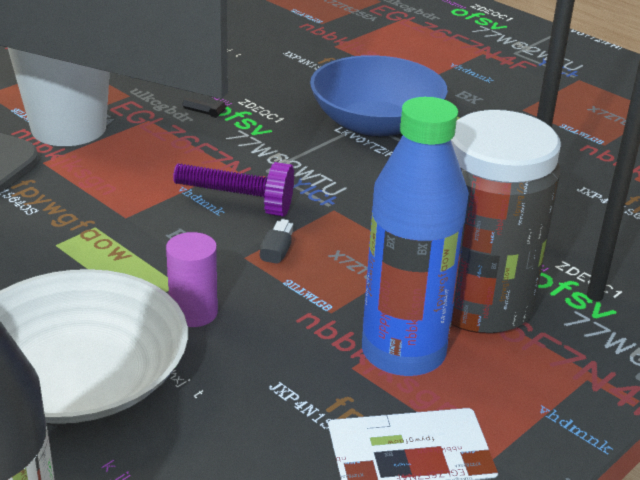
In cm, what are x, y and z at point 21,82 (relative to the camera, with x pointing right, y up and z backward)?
(-23.2, 12.2, -83.8)

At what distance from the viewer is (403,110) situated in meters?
0.579

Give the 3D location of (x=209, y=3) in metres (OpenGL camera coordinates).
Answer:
(-0.063, 0.134, -0.612)

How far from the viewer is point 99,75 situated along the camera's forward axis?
84.2 centimetres

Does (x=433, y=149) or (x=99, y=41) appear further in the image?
(x=99, y=41)

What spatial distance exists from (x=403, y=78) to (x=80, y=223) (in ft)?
1.063

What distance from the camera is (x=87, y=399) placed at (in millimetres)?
620

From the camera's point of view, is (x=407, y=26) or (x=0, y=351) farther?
(x=407, y=26)

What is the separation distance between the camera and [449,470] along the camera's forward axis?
59.0cm

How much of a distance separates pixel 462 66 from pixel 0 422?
0.699 m

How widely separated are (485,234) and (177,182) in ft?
0.855

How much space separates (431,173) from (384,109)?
1.165 feet

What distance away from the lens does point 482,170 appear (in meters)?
0.622

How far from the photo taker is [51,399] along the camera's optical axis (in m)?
0.619

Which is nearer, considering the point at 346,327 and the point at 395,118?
the point at 346,327

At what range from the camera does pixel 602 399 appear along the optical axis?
643mm

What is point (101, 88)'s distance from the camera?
852mm
